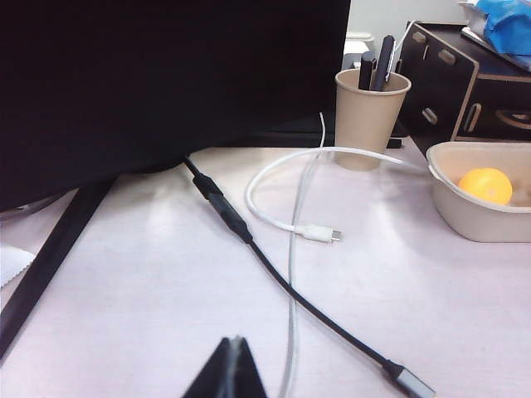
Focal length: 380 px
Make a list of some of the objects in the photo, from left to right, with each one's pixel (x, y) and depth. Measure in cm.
white tissue: [13, 260]; 29.1 cm
black monitor: [90, 92]; 26.8 cm
white USB cable: [323, 234]; 31.7 cm
beige paper cup: [366, 119]; 37.8 cm
black pen: [367, 60]; 33.2 cm
black pen: [387, 46]; 39.6 cm
black cable: [406, 380]; 21.5 cm
beige plastic bowl: [473, 218]; 30.7 cm
orange ball: [492, 185]; 33.4 cm

